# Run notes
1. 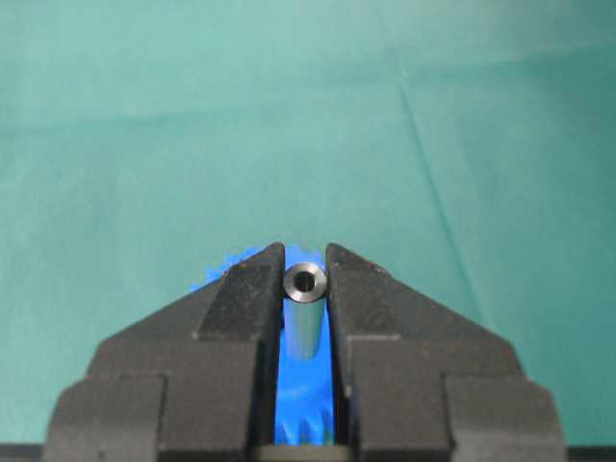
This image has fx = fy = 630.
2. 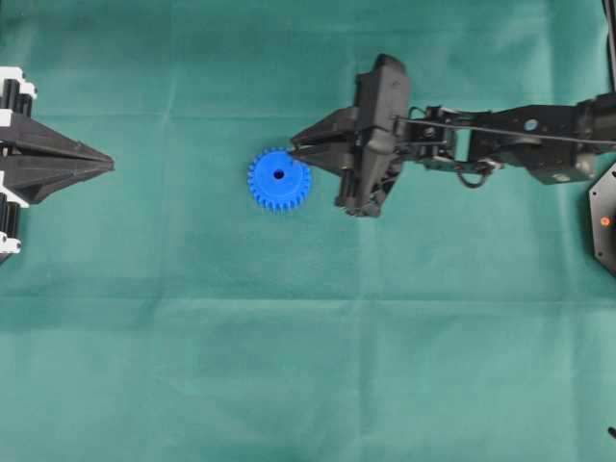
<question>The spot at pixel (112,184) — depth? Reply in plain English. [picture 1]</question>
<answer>The camera is 32.0 centimeters from the spot at pixel (112,184).</answer>
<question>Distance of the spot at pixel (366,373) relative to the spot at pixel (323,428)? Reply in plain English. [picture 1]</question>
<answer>Approximately 14.5 centimeters.</answer>
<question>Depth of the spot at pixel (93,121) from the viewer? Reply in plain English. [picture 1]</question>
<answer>Estimated at 34.3 centimeters.</answer>
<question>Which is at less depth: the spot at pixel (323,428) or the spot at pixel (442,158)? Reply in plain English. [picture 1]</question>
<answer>That would be the spot at pixel (323,428).</answer>
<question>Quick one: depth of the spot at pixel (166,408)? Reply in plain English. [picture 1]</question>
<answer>I'd say 8.0 centimeters.</answer>
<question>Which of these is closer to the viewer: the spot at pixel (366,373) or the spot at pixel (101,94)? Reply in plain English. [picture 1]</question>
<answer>Going with the spot at pixel (366,373).</answer>
